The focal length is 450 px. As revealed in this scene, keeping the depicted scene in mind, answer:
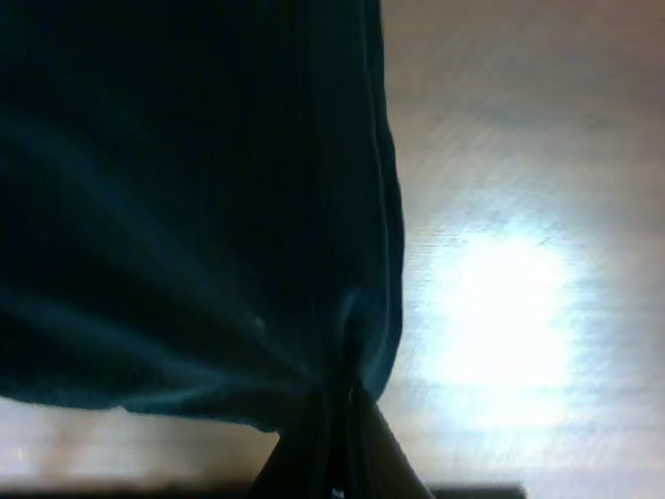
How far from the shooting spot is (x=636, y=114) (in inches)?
10.19

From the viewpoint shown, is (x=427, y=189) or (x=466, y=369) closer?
(x=427, y=189)

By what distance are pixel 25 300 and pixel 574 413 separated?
405 mm

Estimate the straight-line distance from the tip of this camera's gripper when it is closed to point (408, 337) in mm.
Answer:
235

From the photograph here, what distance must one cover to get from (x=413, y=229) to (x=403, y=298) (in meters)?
0.051

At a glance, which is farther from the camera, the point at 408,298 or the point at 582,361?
the point at 582,361

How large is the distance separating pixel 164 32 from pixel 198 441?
29.7cm

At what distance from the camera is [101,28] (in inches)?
9.03

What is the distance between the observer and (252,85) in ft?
0.791

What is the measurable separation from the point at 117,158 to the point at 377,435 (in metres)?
0.239

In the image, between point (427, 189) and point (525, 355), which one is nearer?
point (427, 189)

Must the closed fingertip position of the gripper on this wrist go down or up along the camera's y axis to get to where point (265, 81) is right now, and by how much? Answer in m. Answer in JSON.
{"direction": "up", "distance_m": 0.125}

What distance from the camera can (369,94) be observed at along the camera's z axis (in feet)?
0.803

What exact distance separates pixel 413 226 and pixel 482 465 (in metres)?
0.230

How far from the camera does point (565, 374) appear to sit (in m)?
0.340

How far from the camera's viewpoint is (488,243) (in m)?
0.293

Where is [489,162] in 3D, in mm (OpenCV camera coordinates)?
(95, -52, 270)

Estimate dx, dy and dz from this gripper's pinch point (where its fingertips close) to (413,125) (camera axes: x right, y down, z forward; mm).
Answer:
(46, -106, 165)

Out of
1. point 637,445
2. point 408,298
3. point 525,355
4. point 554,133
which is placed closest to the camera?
point 554,133

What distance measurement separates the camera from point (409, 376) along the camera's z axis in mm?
337

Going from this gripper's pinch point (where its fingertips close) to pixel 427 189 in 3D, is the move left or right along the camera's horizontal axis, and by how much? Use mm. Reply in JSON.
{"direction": "right", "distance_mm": 58}

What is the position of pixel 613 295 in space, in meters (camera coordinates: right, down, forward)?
(0.197, 0.032, 0.311)

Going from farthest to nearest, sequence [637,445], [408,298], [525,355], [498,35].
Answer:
[637,445], [525,355], [408,298], [498,35]

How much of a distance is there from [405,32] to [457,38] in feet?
0.095

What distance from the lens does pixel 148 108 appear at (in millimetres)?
246

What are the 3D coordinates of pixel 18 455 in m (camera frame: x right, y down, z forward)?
(-0.255, 0.167, 0.365)

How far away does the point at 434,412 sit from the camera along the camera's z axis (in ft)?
1.156
